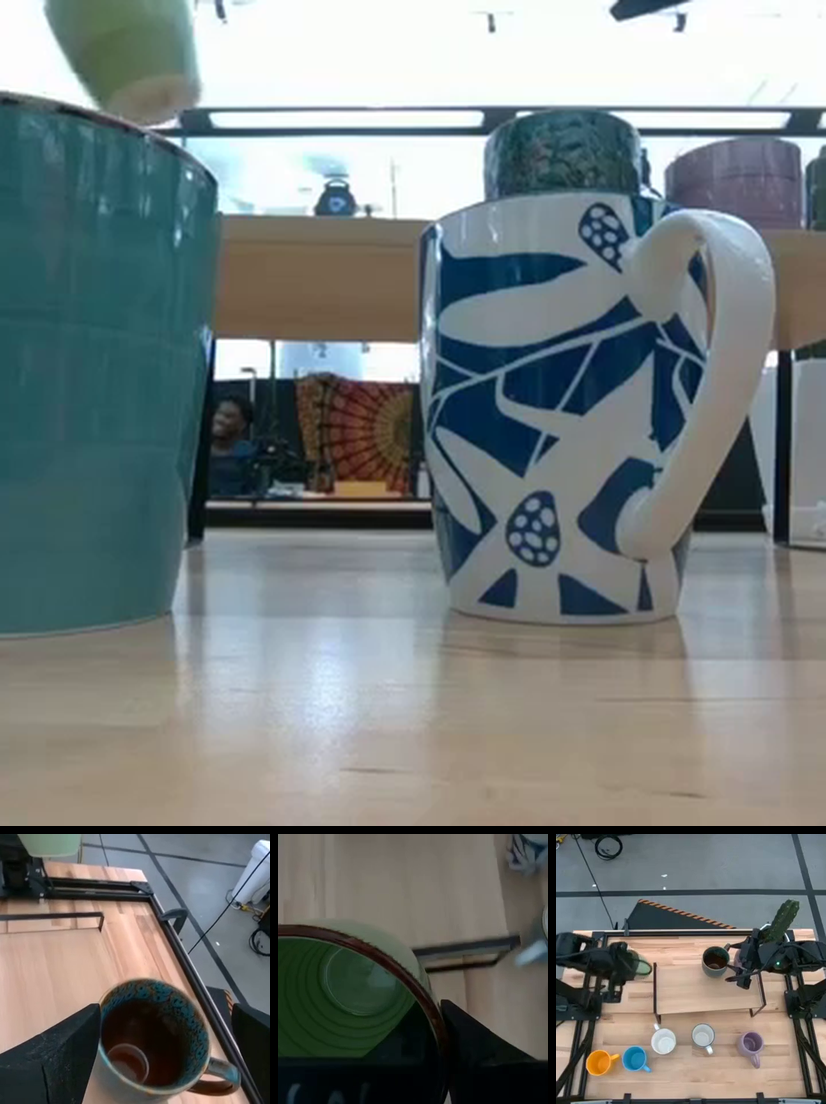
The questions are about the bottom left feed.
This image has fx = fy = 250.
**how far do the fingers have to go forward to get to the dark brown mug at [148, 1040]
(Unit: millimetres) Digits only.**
133

